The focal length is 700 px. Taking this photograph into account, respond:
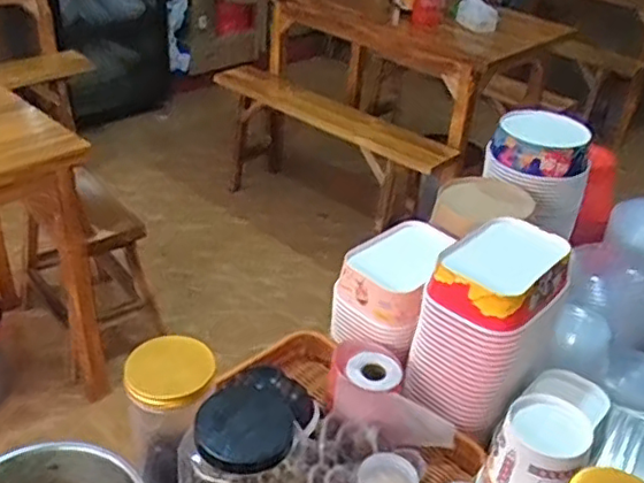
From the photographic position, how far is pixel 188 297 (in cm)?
203.1

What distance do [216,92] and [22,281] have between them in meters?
1.105

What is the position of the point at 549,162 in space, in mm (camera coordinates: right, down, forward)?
(294, -102, 907)

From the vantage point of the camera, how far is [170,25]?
275.2 centimetres

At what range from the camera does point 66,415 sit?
175.8 cm

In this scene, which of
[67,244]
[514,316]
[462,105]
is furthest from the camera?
[462,105]

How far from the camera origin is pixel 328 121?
6.542 ft

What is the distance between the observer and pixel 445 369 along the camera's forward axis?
764mm

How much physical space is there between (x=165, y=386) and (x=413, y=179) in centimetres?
144.5

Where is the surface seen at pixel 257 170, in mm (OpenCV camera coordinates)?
(-238, -259, 2566)

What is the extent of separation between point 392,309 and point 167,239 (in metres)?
1.475

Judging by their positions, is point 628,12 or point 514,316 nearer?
point 514,316

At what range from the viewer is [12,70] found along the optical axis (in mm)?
2156

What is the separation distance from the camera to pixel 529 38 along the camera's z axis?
212.1 centimetres

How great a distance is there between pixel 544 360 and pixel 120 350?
1309 mm

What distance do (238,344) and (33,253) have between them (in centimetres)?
60.3

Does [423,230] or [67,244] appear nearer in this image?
[423,230]

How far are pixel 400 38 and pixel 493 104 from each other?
476 mm

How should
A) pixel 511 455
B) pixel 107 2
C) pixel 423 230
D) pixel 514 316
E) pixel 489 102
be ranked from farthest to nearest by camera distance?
pixel 107 2 → pixel 489 102 → pixel 423 230 → pixel 514 316 → pixel 511 455

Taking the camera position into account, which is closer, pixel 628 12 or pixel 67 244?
pixel 67 244

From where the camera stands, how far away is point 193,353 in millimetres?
652

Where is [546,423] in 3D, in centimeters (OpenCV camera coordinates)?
(19.9, 16.1, 61.9)

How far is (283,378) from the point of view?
788mm
